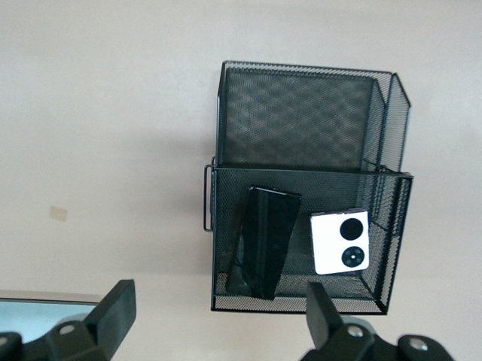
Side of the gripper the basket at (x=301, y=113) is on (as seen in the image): right
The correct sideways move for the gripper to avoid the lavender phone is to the left.
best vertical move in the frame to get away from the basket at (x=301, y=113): down
